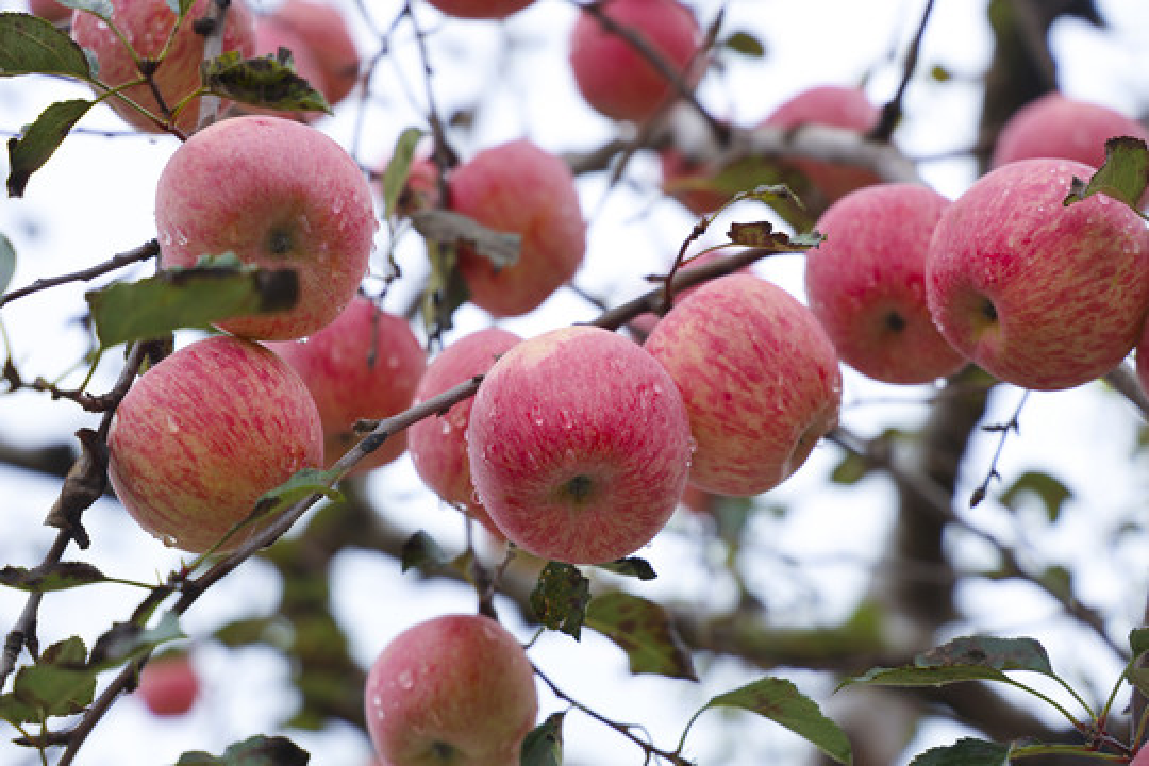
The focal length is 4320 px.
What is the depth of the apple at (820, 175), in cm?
218.9
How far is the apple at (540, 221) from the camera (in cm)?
192.5
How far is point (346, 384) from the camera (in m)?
1.812
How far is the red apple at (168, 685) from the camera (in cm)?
314.6
